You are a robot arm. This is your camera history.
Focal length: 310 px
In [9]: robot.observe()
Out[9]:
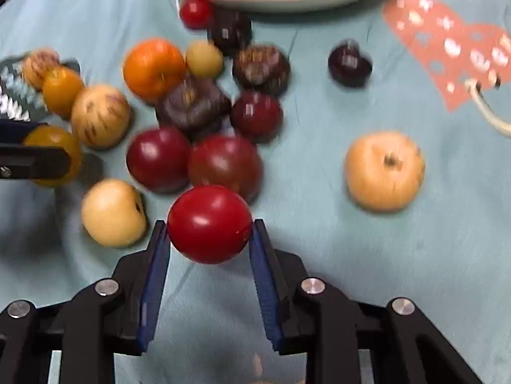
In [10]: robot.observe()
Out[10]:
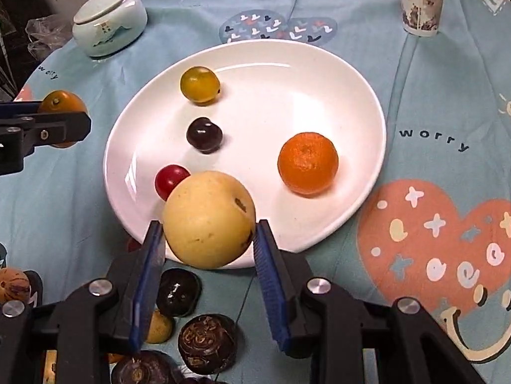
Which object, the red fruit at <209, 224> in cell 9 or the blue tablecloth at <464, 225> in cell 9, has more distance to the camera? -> Comparing how far the red fruit at <209, 224> in cell 9 and the blue tablecloth at <464, 225> in cell 9 are from the camera, the farther is the blue tablecloth.
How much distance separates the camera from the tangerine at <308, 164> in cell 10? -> From where the picture was taken, the tangerine at <308, 164> in cell 10 is about 20.8 cm away.
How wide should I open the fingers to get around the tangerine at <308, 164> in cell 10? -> The width of the tangerine at <308, 164> in cell 10 is 4.6 cm.
